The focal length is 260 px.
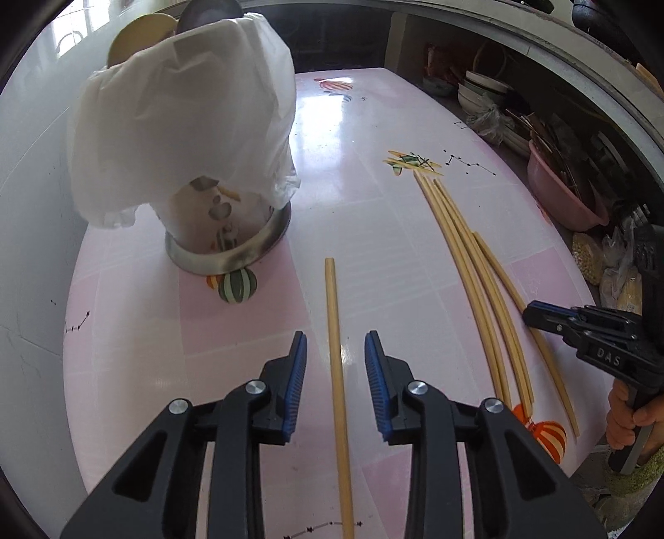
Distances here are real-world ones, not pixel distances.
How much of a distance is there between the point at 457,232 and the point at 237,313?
200 millimetres

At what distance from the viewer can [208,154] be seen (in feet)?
0.294

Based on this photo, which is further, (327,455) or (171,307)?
(171,307)

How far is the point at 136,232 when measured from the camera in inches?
7.84

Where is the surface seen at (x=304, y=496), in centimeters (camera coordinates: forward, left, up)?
(11.4, 1.7, -13.2)

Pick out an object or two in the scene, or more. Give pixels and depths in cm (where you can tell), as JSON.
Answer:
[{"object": "pink basin", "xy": [562, 189]}, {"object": "long bamboo chopstick", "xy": [337, 365], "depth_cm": 15.6}, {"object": "metal utensil holder", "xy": [224, 232], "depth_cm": 16.5}, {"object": "white tiled wall", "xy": [29, 265]}, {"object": "white plastic bag", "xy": [179, 125], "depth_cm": 7.4}]

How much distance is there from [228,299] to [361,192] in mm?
151

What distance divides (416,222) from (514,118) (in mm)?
597

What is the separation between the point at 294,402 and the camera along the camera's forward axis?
0.273 feet

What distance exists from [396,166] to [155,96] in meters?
0.242

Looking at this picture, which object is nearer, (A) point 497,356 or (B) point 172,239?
(A) point 497,356

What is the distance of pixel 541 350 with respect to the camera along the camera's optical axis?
0.522 ft

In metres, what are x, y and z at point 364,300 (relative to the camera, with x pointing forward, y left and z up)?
(0.178, -0.023, -0.014)

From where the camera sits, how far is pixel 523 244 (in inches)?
8.45

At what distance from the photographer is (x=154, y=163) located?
79 mm

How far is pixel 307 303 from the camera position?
175 mm

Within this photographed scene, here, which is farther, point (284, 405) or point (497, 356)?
point (497, 356)

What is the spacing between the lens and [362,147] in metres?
0.265
